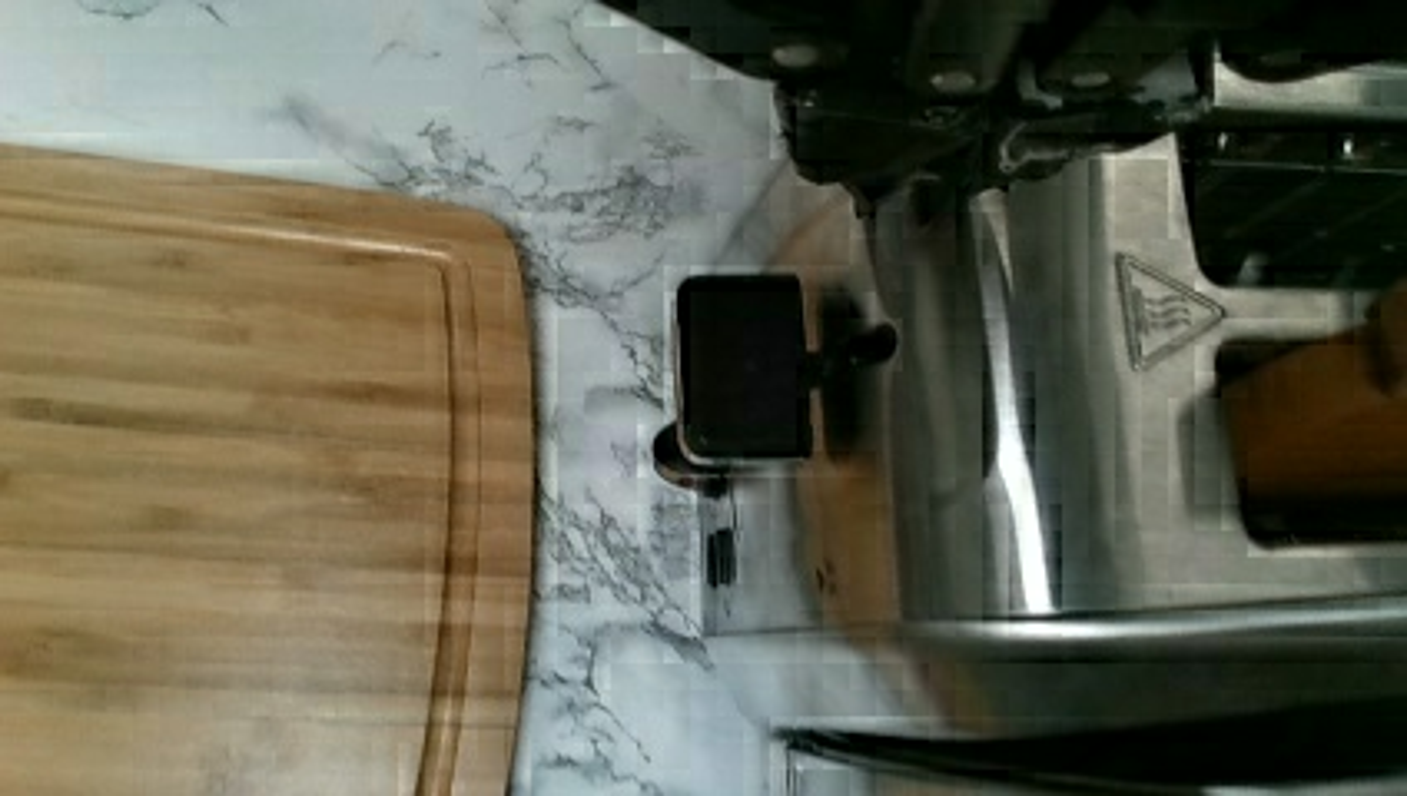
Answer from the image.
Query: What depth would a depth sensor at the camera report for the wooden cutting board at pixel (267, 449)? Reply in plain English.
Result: Looks like 31.4 cm.
